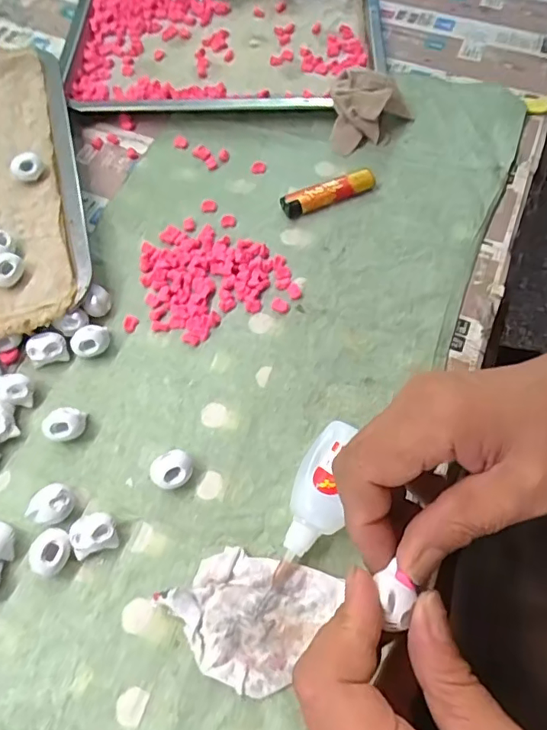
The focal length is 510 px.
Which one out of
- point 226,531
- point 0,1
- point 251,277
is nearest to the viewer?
point 226,531

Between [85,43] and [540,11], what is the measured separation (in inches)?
18.37

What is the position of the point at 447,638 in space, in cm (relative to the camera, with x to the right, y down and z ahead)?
(7.0, 11.1, 20.9)

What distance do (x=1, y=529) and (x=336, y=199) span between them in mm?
339

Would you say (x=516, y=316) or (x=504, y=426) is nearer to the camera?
(x=504, y=426)

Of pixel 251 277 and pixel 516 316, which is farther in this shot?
pixel 516 316

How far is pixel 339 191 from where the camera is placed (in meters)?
0.423

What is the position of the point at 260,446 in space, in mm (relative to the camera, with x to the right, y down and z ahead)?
(-9, 53, 337)

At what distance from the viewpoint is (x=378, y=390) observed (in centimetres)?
35.3

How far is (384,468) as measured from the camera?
0.215 meters

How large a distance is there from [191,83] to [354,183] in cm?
20.6

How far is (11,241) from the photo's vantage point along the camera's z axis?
39.5 centimetres

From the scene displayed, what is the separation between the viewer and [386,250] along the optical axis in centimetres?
40.9

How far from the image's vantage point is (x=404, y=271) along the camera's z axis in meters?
0.400

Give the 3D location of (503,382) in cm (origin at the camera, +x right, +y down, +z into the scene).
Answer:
(10.0, 0.8, 22.5)

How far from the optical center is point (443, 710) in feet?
0.643

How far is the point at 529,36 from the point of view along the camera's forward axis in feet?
1.683

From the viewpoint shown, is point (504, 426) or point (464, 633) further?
point (464, 633)

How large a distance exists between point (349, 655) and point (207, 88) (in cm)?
48.3

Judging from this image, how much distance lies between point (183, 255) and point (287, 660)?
286 millimetres

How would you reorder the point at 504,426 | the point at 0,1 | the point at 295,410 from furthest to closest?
the point at 0,1, the point at 295,410, the point at 504,426

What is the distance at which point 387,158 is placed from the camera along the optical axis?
1.488 feet

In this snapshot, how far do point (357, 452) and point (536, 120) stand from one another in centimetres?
41.2
